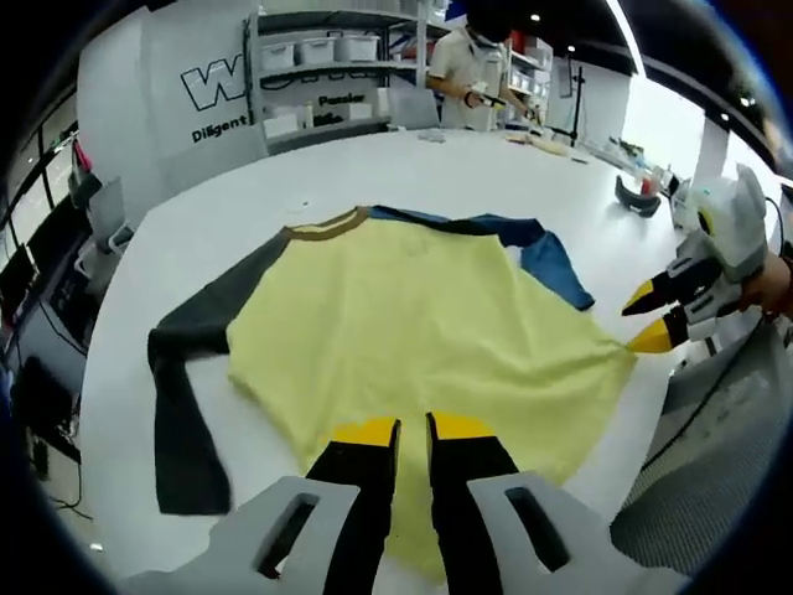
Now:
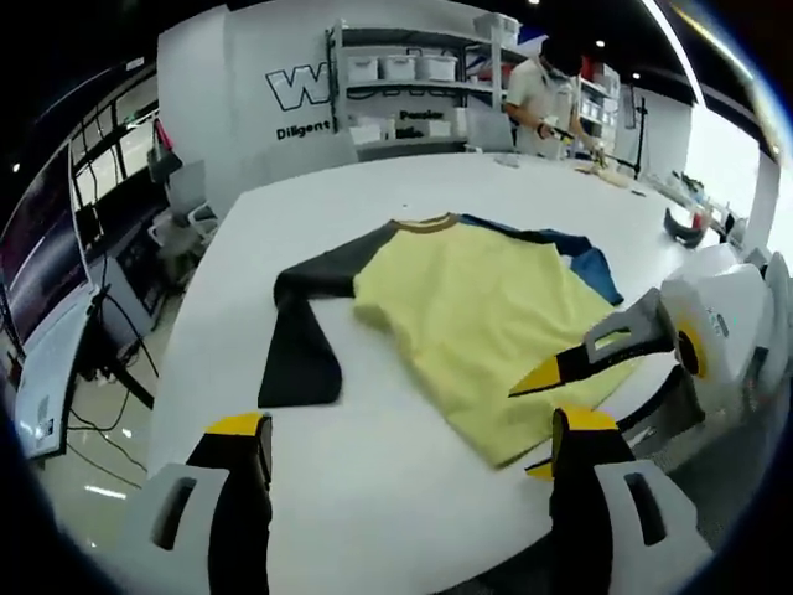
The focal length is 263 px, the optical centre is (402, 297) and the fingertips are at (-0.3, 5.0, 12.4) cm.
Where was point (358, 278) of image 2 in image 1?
[232, 326]
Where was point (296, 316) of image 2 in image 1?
[168, 394]
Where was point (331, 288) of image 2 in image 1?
[205, 344]
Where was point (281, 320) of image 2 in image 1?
[158, 398]
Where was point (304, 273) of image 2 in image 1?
[177, 323]
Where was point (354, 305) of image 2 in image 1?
[228, 372]
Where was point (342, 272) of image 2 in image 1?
[221, 315]
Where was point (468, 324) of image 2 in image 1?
[380, 380]
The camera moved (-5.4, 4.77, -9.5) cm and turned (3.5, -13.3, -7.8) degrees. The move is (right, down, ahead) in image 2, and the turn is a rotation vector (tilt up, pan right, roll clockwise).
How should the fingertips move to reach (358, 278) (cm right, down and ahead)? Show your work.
Match in image 1: (232, 326)
Lens distortion: too large to triangulate
Depth ~ 33.5 cm
Right of the camera = (x - centre x) * depth / focal length = (358 - 402) * 33.5 / 263 = -5.6 cm
Down from the camera = (y - centre y) * depth / focal length = (278 - 297) * 33.5 / 263 = -2.4 cm
From the fingertips = (right, down, depth) - fingertips = (-5.6, -2.4, 33.5) - (-0.3, 5.0, 12.4) = (-5.3, -7.4, 21.1) cm
Would closing now pinch that exact spot? no
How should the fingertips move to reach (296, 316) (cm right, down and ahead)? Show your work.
Match in image 1: (168, 394)
Lens distortion: too large to triangulate
Depth ~ 28.3 cm
Right of the camera ~ -12.1 cm
Down from the camera ~ 2.2 cm
From the fingertips = (right, down, depth) - fingertips = (-12.1, 2.2, 28.3) - (-0.3, 5.0, 12.4) = (-11.8, -2.8, 15.9) cm
Would closing now pinch that exact spot? no
